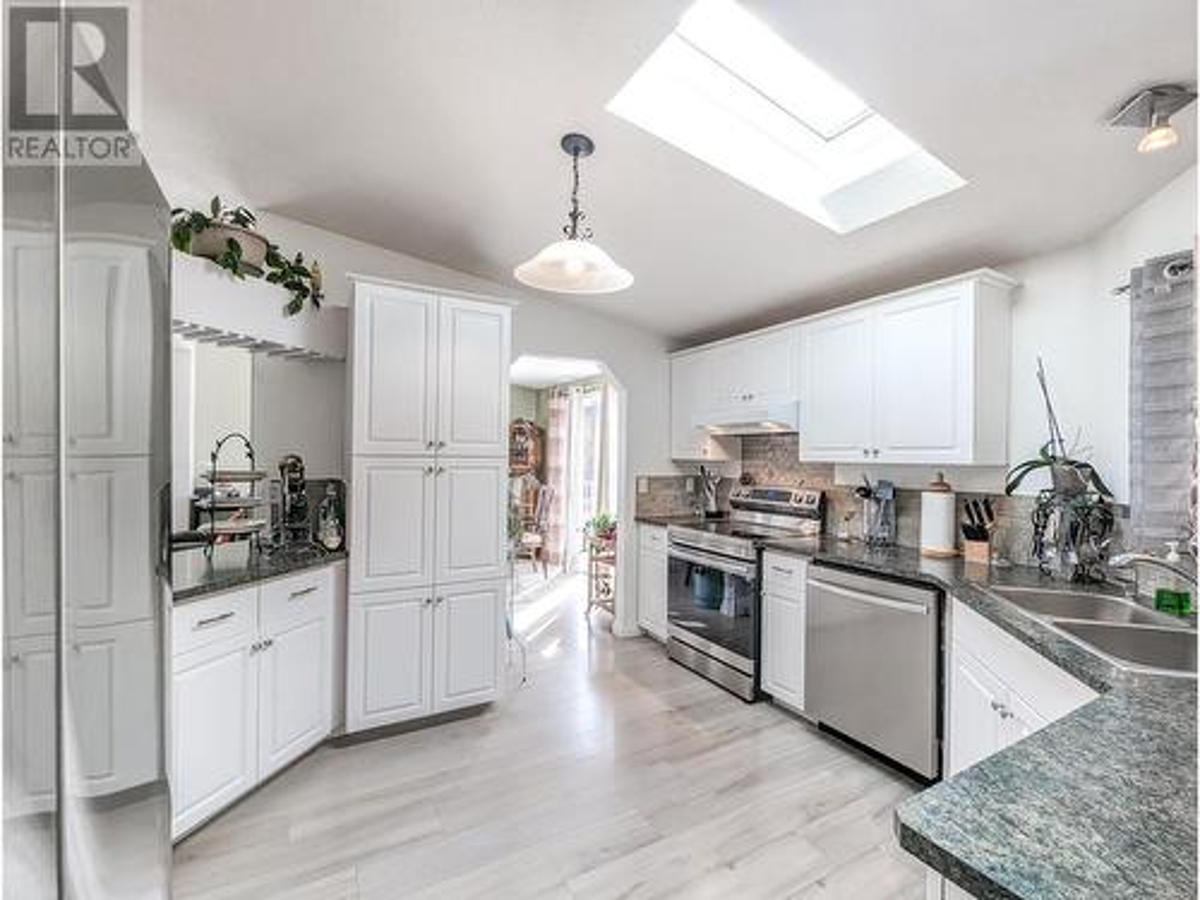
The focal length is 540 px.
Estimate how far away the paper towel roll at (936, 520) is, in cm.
268.5
